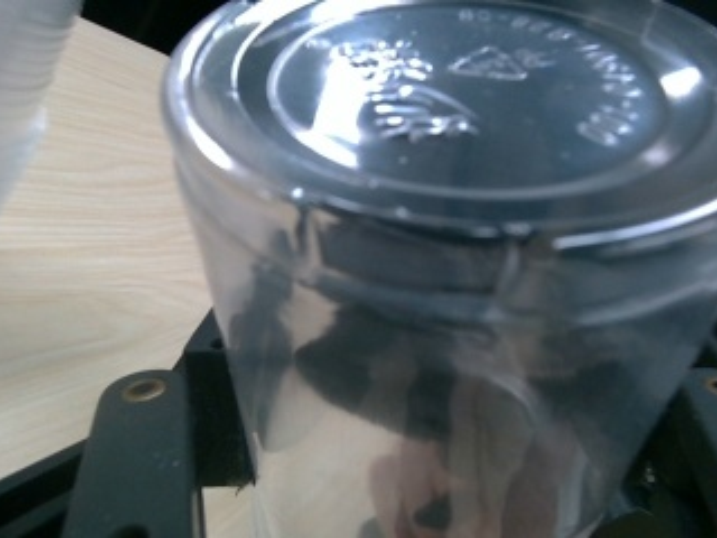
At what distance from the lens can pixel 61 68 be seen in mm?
392

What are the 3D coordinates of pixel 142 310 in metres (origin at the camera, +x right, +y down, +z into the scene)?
(-0.120, 0.023, 0.268)

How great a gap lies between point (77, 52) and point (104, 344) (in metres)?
0.33

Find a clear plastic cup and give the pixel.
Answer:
[489, 225]

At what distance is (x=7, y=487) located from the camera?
62mm

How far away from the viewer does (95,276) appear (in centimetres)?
26.1

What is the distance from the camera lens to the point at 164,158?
40.7 centimetres

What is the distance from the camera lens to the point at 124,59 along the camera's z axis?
0.49 m

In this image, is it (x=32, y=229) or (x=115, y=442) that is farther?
(x=32, y=229)

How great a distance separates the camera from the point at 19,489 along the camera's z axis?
6.2cm

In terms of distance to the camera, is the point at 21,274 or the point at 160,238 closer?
the point at 21,274

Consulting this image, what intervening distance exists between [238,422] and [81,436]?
0.509 ft

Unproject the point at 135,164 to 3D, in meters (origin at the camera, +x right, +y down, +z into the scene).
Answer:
(-0.169, -0.079, 0.368)

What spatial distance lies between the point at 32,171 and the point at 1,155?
0.16 metres

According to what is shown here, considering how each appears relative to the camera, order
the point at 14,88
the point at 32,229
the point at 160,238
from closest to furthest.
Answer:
the point at 14,88 < the point at 32,229 < the point at 160,238

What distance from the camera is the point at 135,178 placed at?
13.98 inches

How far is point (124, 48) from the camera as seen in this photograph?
0.51 metres

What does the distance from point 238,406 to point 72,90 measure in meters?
0.40
